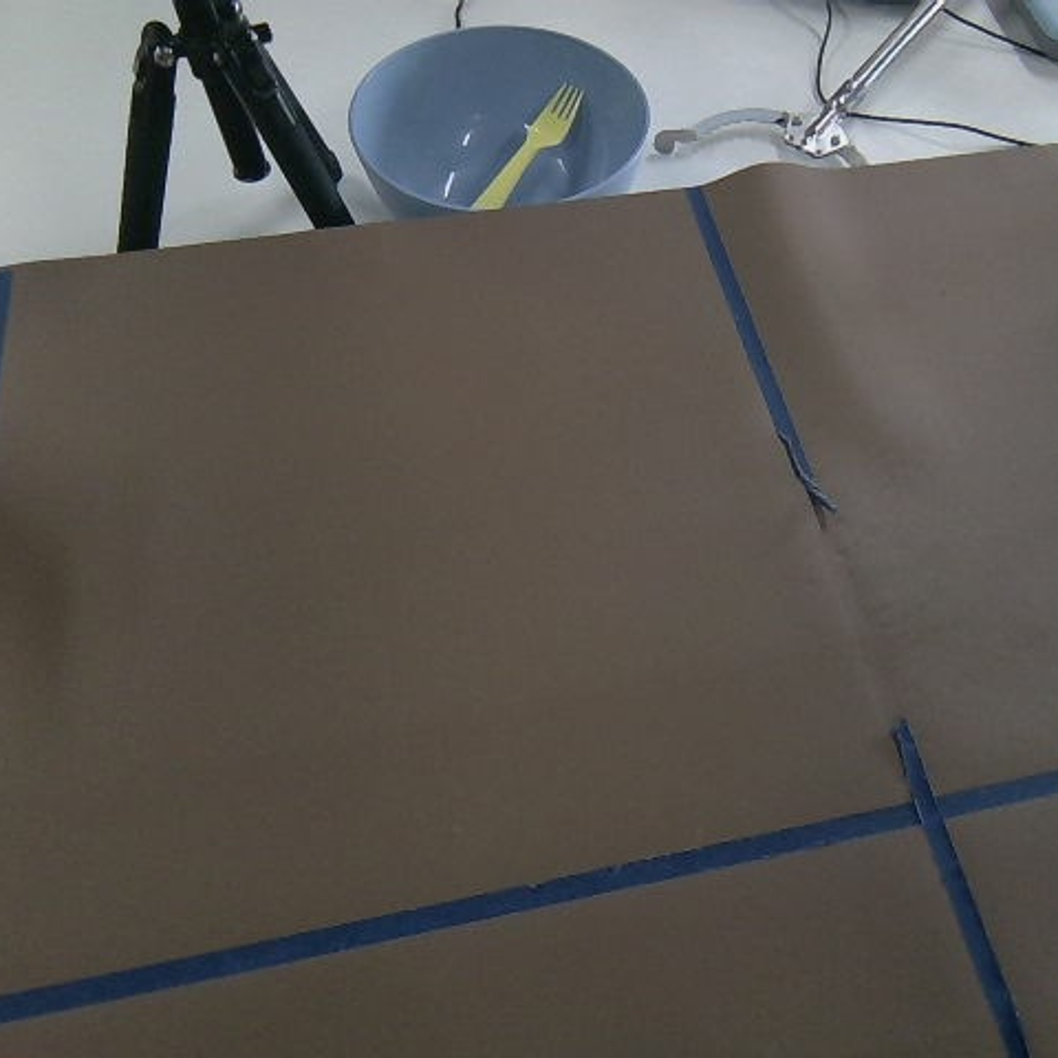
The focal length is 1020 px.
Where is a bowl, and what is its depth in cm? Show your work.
Pixel: (439, 115)
Opposite edges: (352, 131), (645, 101)
Apparent span = sqrt((645 - 352)^2 + (131 - 101)^2) = 295 px
True span: about 19.3 cm
Depth = focal length * true span / apparent span = 1020 * 19.3 / 295 = 66.7 cm
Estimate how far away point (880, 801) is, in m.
0.430
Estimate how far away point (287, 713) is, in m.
0.438
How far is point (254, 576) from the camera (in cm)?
47.2
